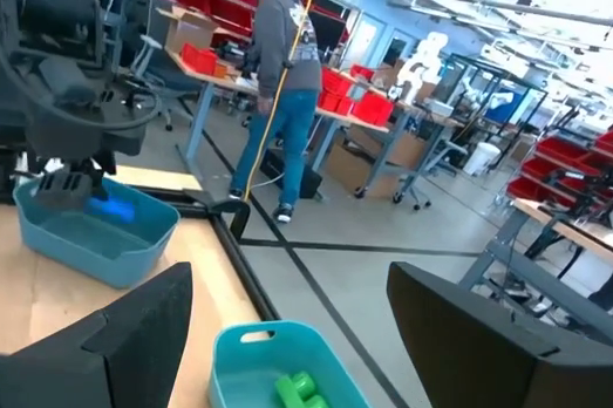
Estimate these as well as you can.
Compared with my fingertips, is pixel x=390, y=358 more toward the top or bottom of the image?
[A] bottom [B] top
A
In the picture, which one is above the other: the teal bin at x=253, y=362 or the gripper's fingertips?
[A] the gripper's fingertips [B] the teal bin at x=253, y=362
A
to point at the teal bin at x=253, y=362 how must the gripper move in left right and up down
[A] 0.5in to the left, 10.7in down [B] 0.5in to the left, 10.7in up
A
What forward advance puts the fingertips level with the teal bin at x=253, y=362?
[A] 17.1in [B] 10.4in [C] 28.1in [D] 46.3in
B
